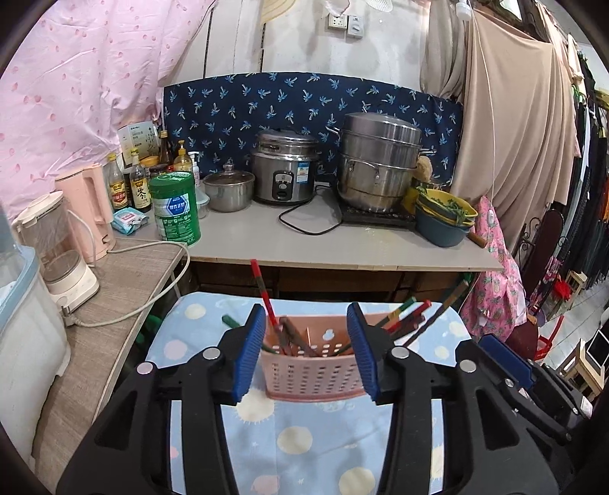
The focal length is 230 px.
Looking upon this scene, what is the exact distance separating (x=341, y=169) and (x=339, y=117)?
0.34 m

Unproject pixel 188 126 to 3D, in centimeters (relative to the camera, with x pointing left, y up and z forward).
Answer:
(55.2, 57.0, 90.8)

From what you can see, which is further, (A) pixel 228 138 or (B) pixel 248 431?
(A) pixel 228 138

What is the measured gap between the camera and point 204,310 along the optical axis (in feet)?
1.49

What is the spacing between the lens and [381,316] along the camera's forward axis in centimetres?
30.4

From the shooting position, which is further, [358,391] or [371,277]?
[371,277]

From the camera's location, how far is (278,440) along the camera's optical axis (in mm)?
251

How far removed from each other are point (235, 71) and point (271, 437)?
50.82 inches

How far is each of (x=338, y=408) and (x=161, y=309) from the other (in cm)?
49.9

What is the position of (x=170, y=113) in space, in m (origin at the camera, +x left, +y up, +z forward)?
(0.643, 0.638, 0.848)

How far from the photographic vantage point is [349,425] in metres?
0.28

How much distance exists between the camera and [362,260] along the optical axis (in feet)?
1.99

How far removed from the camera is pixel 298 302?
0.50 m

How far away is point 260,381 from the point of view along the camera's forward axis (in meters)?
0.34

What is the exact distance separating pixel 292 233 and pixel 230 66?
892 millimetres

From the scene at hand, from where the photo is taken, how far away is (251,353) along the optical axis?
9.2cm

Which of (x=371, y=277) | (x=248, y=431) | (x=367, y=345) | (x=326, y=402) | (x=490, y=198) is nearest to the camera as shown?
(x=367, y=345)

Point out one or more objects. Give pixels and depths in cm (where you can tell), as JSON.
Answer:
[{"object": "rice cooker", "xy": [286, 171], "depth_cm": 76.1}, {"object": "blue dotted cloth", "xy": [305, 442], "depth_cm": 25.1}, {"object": "grey counter", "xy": [343, 244], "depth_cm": 66.5}, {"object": "wooden side table", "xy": [114, 305], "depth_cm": 34.1}, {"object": "pink perforated utensil basket", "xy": [312, 375], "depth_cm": 26.5}, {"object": "blender", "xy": [61, 251]}]
